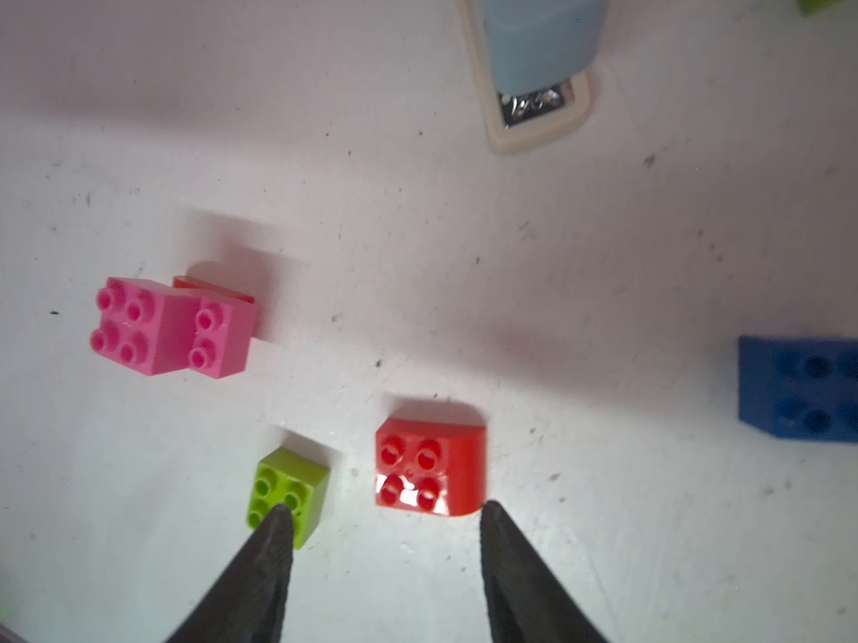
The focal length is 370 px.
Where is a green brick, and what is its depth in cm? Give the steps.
Location: (291, 481)
Edge pixels: (254, 482), (320, 511)
Size in pixels = sqrt((320 - 254)**2 + (511 - 482)**2) = 72 px
Real size ~ 3.5 cm
Distance = focal length * real size / size in pixels = 370 * 3.5 / 72 = 18.0 cm
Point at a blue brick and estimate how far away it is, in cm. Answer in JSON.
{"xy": [819, 387], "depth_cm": 12.1}
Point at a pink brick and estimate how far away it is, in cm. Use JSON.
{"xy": [144, 334], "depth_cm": 15.6}
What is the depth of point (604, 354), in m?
0.157
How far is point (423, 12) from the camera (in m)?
0.173
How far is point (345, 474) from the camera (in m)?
0.190
